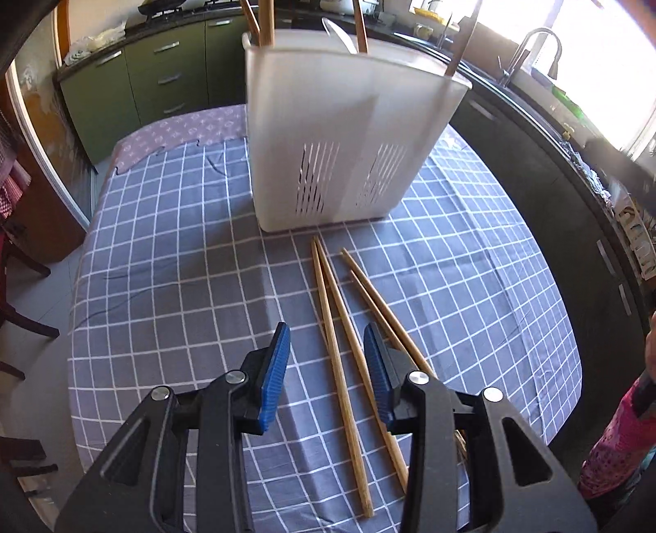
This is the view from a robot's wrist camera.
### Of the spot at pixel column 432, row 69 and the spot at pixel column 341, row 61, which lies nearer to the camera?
the spot at pixel column 341, row 61

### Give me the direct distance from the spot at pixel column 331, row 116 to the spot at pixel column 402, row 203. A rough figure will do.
0.17 meters

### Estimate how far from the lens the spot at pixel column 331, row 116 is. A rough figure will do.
0.12 meters

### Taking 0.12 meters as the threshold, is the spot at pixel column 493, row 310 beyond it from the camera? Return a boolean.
true

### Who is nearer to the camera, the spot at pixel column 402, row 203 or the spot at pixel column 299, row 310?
the spot at pixel column 299, row 310

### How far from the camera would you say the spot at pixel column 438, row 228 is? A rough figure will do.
0.26 meters

